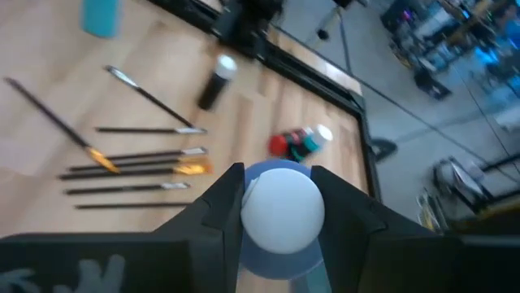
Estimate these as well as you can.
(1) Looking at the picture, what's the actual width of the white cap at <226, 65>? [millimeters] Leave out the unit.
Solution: 30
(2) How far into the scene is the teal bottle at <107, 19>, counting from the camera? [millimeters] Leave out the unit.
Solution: 399
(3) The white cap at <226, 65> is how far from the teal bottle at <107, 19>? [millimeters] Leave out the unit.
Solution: 200
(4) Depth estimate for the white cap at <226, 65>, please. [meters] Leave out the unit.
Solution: 0.385
